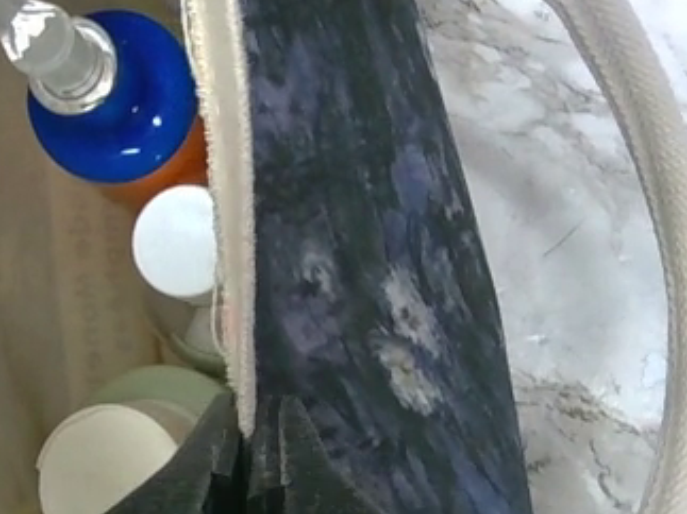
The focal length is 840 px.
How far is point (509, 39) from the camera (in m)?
0.379
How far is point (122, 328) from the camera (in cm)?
34.4
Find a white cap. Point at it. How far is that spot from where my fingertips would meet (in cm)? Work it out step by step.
Where the fingertips would meet: pixel (254, 408), depth ≈ 14.9 cm
White cap: pixel (173, 232), depth ≈ 22.1 cm
Forward = object depth − fingertip depth = 22.1 − 14.9 = 7.2 cm
Right of the fingertips ≈ -2.5 cm
Down from the fingertips ≈ -3.7 cm
Straight-line distance = √(forward² + right² + down²) = √(7.2² + (-2.5)² + (-3.7)²) = 8.5 cm
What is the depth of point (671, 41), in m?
0.365
